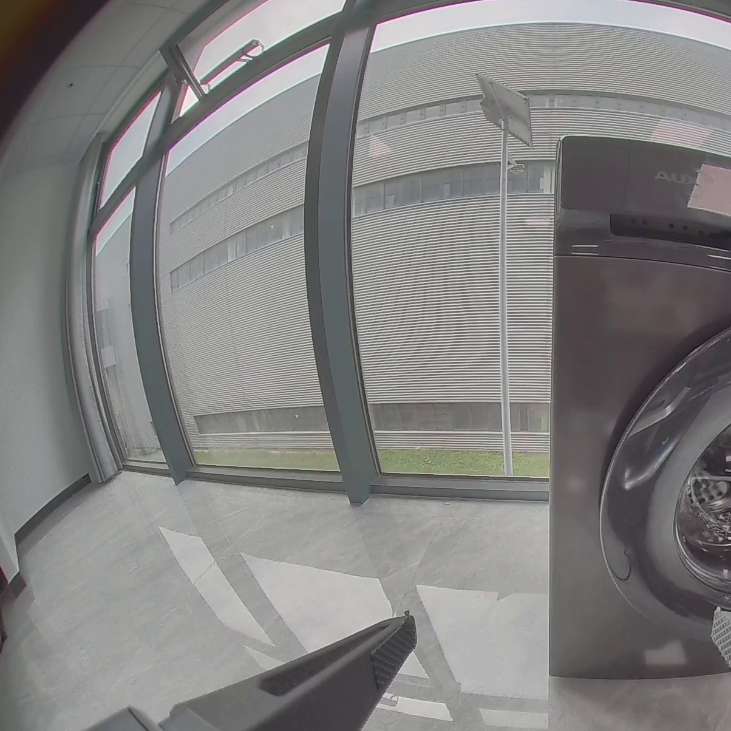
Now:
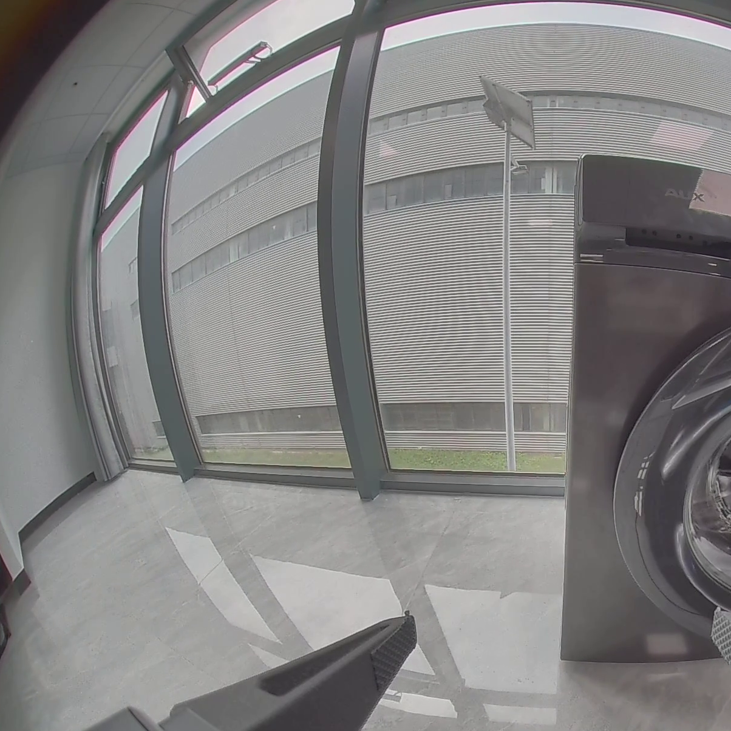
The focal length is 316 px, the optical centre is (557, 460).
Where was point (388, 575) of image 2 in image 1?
[379, 580]
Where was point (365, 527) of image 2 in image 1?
[355, 532]
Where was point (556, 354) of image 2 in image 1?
[551, 357]
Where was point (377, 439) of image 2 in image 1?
[366, 441]
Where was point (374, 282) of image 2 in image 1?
[369, 282]
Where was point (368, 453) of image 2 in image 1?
[357, 455]
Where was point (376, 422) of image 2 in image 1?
[365, 424]
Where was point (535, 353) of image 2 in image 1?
[532, 352]
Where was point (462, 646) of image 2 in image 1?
[449, 657]
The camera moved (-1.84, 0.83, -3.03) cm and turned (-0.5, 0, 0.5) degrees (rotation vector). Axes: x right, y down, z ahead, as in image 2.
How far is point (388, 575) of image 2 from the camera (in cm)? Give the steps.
In image 1: (379, 580)
Lens distortion: too large to triangulate
Depth ≈ 81.3 cm
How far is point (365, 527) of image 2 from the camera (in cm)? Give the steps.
In image 1: (355, 532)
Lens distortion: too large to triangulate
Depth ≈ 100.3 cm
